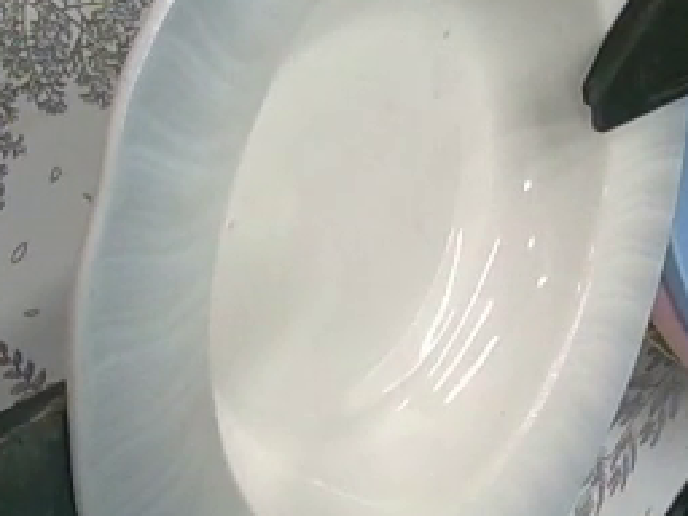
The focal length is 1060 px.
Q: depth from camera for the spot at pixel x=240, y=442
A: 17.7 centimetres.
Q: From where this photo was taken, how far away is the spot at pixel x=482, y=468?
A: 22.4 centimetres.
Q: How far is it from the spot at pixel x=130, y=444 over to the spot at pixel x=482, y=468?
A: 10.9 centimetres.
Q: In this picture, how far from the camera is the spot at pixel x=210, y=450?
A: 14.8 centimetres.
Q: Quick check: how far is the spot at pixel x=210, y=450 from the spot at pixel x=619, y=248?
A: 13.0 centimetres.
